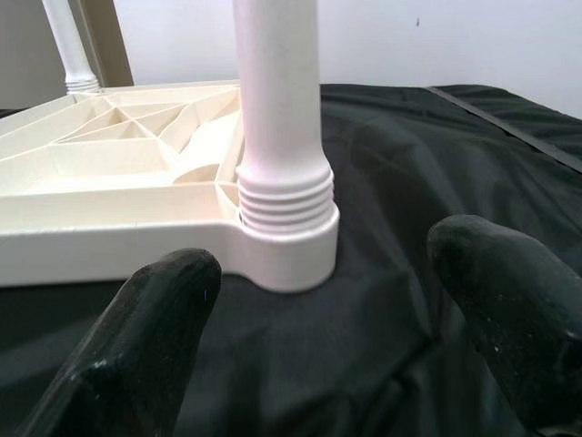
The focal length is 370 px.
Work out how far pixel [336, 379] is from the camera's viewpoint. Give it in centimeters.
14.0 cm
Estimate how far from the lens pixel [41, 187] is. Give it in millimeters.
286 mm
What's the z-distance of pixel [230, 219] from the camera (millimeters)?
184 mm
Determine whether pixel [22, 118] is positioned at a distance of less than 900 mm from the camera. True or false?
true
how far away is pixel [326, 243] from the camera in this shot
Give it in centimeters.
17.2 cm
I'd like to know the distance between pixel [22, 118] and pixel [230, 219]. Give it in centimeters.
34.6 cm
